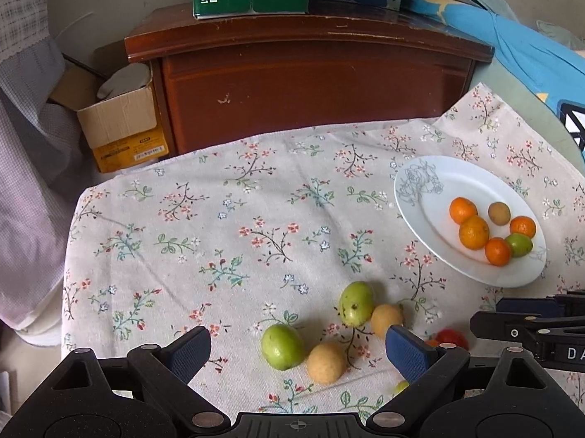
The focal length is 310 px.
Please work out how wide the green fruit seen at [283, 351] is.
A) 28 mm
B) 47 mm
A) 28 mm
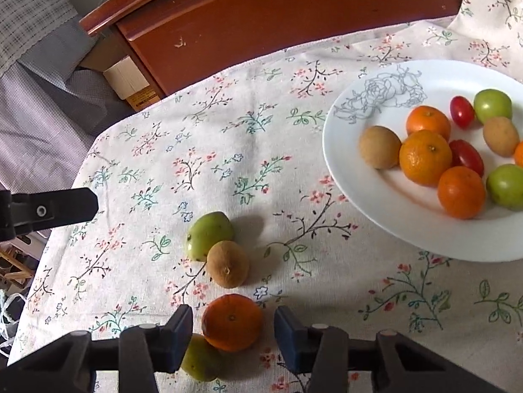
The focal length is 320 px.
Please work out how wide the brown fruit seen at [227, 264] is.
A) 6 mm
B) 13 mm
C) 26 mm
C) 26 mm
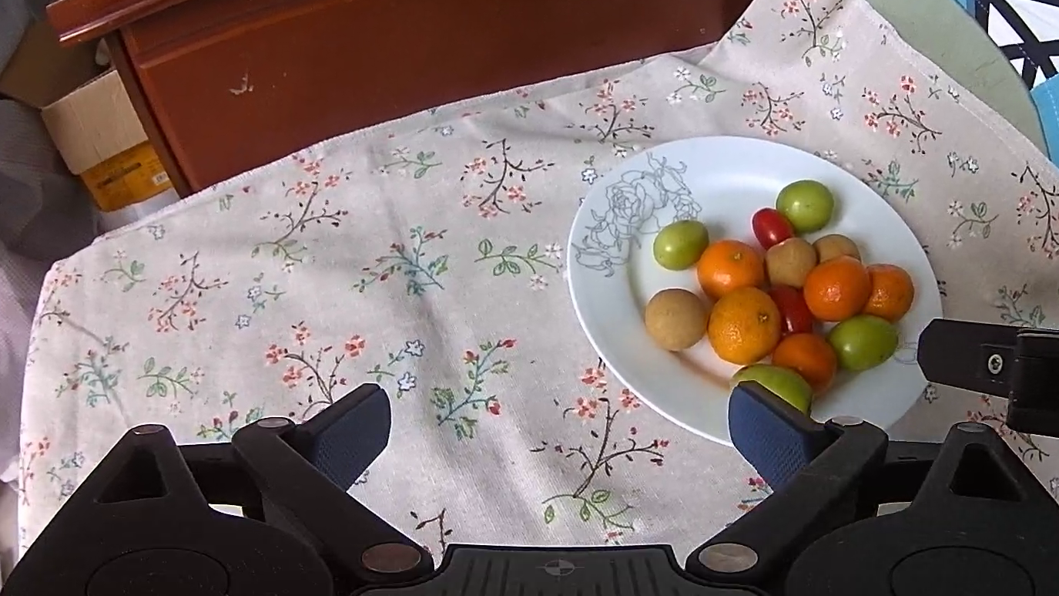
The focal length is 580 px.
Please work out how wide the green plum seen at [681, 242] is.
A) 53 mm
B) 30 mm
B) 30 mm
